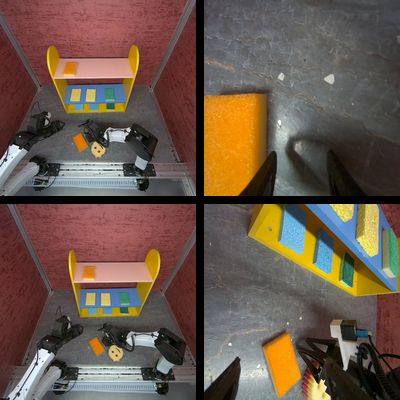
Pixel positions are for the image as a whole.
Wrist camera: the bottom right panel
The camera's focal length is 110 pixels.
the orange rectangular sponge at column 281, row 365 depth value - 25.3 cm.
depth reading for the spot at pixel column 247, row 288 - 22.4 cm.
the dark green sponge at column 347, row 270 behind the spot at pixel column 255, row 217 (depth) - 26.8 cm.
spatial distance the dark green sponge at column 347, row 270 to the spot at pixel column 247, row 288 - 38.3 cm.
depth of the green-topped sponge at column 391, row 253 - 34.9 cm.
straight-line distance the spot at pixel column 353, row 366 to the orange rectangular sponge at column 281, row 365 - 15.4 cm.
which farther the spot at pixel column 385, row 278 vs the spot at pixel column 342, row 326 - The spot at pixel column 385, row 278.
